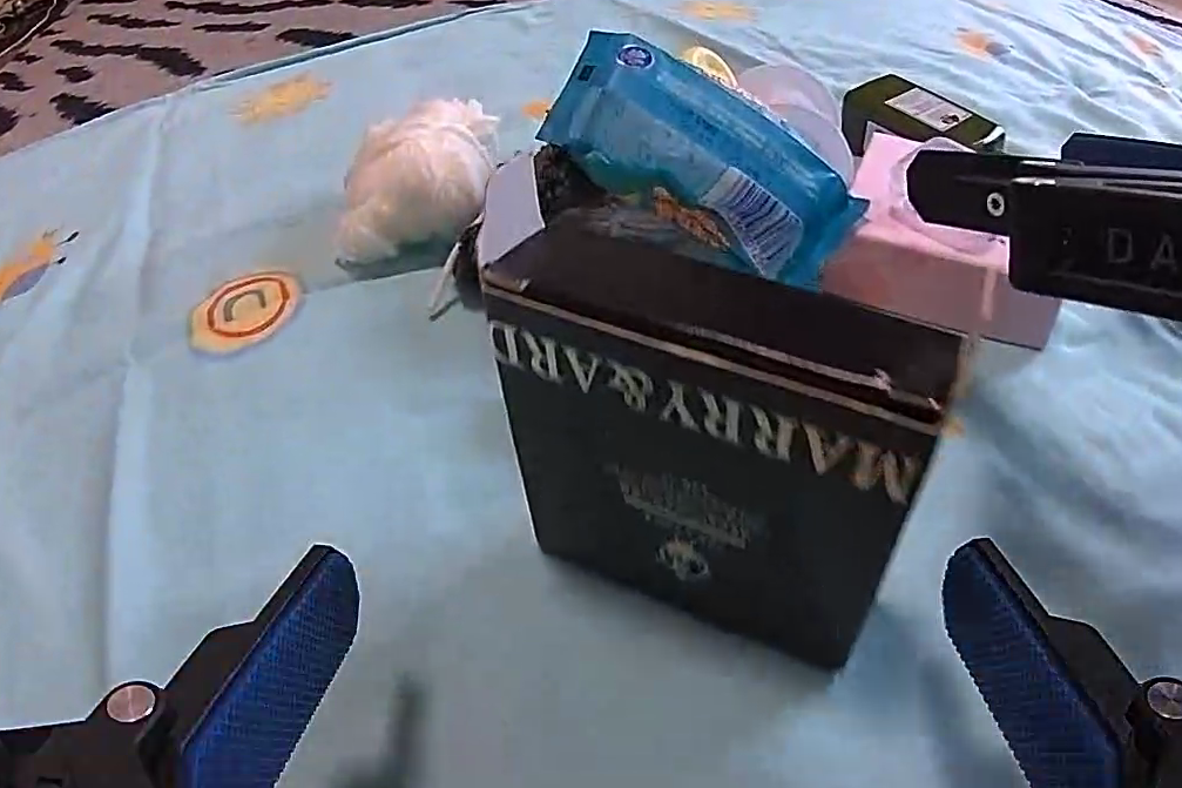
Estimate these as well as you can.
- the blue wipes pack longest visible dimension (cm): 9.3
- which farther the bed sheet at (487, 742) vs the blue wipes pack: blue wipes pack
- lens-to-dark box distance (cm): 10.2
